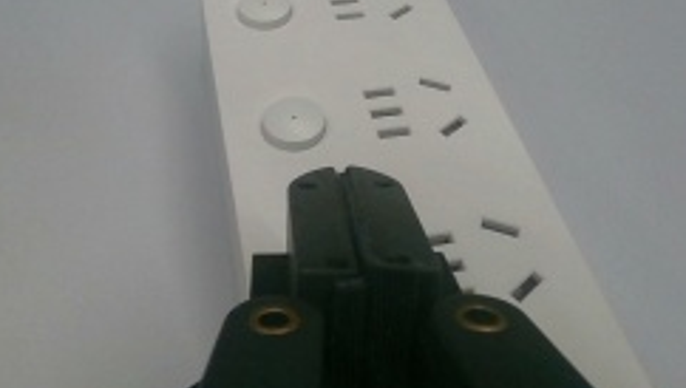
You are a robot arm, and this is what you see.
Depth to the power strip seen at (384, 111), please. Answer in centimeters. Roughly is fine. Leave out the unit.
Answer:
14
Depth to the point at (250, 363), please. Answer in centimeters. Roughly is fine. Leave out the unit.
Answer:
6
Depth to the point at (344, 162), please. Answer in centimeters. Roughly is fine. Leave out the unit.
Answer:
13
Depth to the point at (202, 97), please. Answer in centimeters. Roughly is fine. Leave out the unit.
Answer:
19
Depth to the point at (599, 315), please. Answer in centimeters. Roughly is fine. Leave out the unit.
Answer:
12
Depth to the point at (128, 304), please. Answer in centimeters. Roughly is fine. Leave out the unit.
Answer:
15
